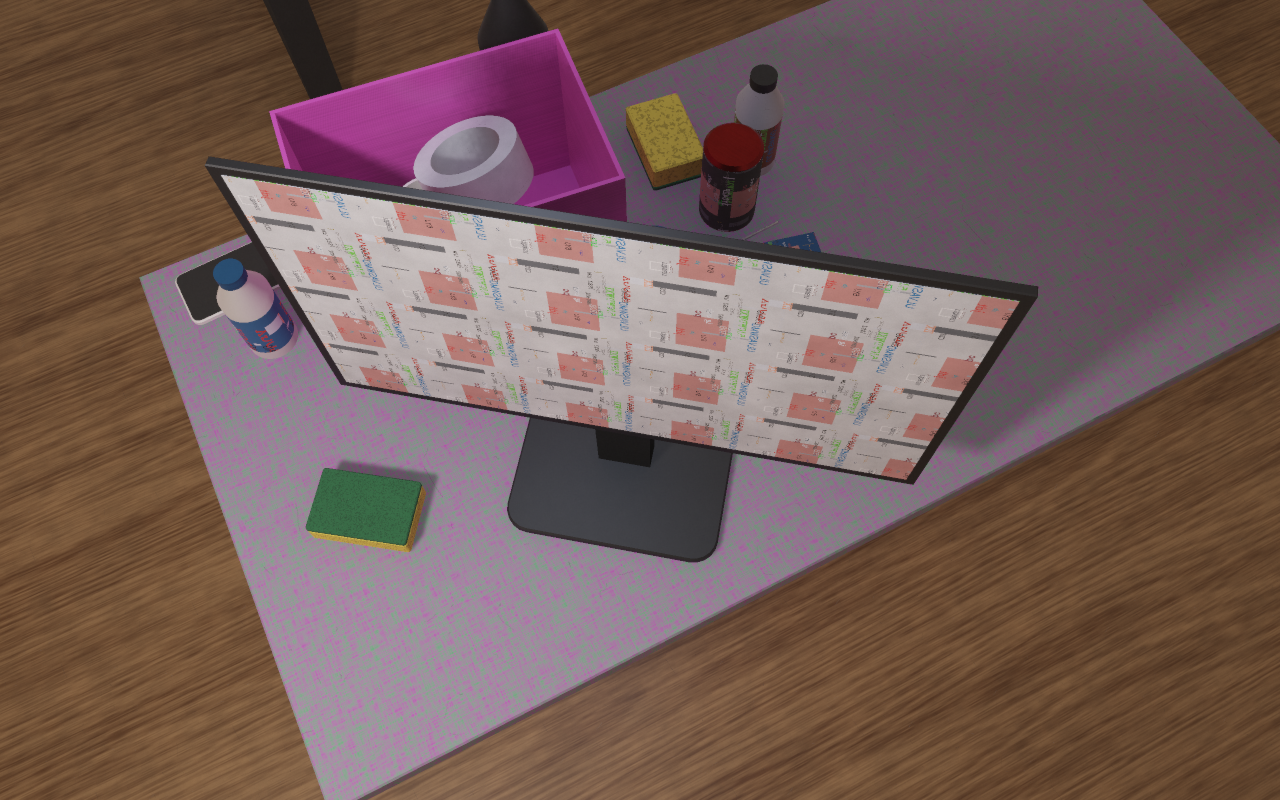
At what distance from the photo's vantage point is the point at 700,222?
1.230 m

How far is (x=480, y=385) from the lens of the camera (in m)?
0.956

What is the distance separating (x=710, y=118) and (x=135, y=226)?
1.465 m

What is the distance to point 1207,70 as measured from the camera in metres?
1.320

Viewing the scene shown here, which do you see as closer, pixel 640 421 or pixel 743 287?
pixel 743 287

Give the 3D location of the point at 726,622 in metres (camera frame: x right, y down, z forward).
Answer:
(0.152, 0.392, 1.839)

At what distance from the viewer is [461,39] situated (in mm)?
2410

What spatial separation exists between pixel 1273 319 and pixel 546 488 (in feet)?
2.729

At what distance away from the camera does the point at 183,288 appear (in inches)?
46.81

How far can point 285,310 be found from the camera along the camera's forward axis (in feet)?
3.725

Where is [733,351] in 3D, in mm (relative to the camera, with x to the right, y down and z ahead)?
(72, -37, 803)

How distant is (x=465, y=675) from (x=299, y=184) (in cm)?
51.7

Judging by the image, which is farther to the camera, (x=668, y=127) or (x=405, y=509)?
(x=668, y=127)

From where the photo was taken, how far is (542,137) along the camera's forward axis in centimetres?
120.1

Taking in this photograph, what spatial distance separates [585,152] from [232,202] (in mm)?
465

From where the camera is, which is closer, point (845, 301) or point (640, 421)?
point (845, 301)

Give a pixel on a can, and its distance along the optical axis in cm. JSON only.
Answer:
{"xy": [730, 176], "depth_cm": 112.4}

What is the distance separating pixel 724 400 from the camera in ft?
2.905

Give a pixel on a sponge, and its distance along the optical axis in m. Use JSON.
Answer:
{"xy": [665, 141], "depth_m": 1.232}
